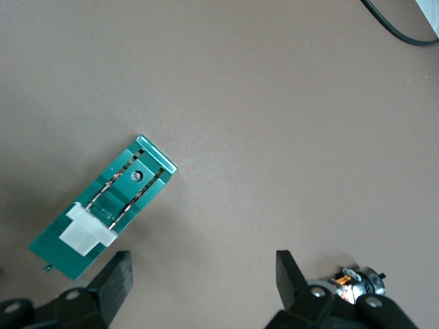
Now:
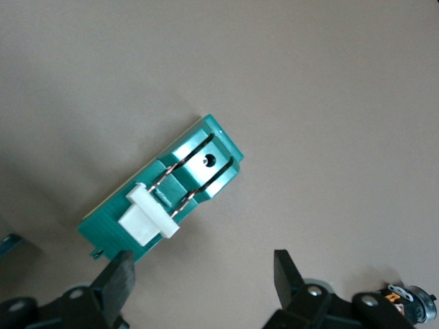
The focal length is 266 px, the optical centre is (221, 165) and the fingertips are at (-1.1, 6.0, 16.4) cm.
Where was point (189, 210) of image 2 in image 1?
[128, 220]
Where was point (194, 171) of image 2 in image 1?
[124, 187]
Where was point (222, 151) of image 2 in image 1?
[149, 166]
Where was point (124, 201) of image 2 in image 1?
[66, 219]
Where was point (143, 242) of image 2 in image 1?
[84, 252]
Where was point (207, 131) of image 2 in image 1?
[134, 150]
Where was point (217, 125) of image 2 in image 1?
[149, 143]
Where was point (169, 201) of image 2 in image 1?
[110, 214]
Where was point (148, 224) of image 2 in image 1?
[87, 237]
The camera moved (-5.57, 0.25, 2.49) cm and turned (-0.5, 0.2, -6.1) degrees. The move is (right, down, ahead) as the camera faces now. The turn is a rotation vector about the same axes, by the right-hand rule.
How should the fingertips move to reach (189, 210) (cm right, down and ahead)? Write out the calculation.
Match in image 1: (128, 220)
Lens distortion: small
Corrected for the turn = (128, 220) rotated by (0.5, -0.2, 6.1) degrees = (122, 207)
Shift in x = 122 - 189 = -67 px
Pixels from centre = 122 - 221 = -99 px
Depth = (focal length · move right - pixels from centre · move ahead) / shift = (266 · (-5.57) - (-99) · 2.49) / (-67) = (-1481.62 - (-246.51)) / (-67) = -1235.11 / (-67) = 18.4 cm
Right of the camera = (x - centre x) · depth / focal length = (189 - 221) · 18.4 / 266 = -2.2 cm
Down from the camera = (y - centre y) · depth / focal length = (210 - 165) · 18.4 / 266 = 3.1 cm
Offset = (right, down, depth) - fingertips = (-2.2, 3.1, 18.4) - (-1.1, 6.0, 16.4) = (-1.1, -2.9, 2.0) cm
Would closing now pinch that exact spot? no
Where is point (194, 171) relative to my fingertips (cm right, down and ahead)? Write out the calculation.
Match in image 1: (124, 187)
Lens distortion: small
Corrected for the turn = (124, 187) rotated by (0.5, -0.2, 6.1) degrees = (121, 174)
Shift in x = 121 - 194 = -73 px
Pixels from centre = 121 - 221 = -100 px
Depth = (focal length · move right - pixels from centre · move ahead) / shift = (266 · (-5.57) - (-100) · 2.49) / (-73) = (-1481.62 - (-249)) / (-73) = -1232.62 / (-73) = 16.9 cm
Right of the camera = (x - centre x) · depth / focal length = (194 - 221) · 16.9 / 266 = -1.7 cm
Down from the camera = (y - centre y) · depth / focal length = (171 - 165) · 16.9 / 266 = 0.4 cm
Offset = (right, down, depth) - fingertips = (-1.7, 0.4, 16.9) - (-1.1, 6.0, 16.4) = (-0.6, -5.6, 0.5) cm
Would closing now pinch that exact spot? no
